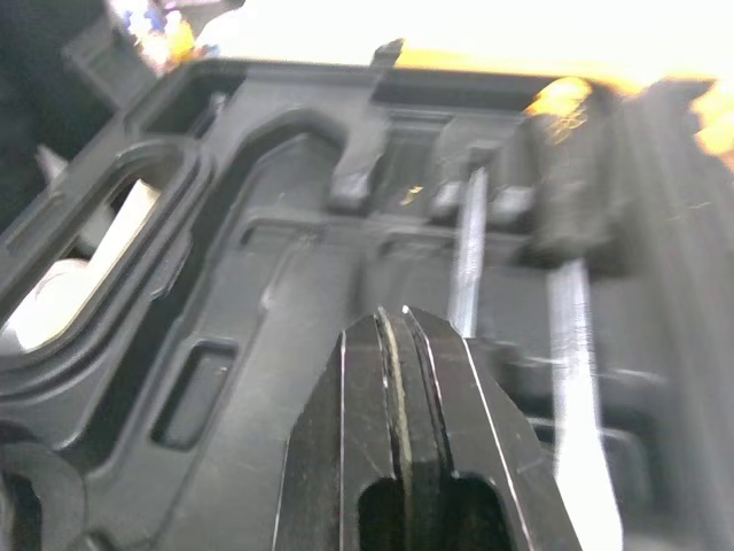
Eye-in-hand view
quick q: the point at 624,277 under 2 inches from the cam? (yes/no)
No
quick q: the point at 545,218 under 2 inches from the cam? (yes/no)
No
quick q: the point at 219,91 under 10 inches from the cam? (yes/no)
Yes
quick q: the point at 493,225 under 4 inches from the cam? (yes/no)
No
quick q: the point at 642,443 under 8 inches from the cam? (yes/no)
Yes
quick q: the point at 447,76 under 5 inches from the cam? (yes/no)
No
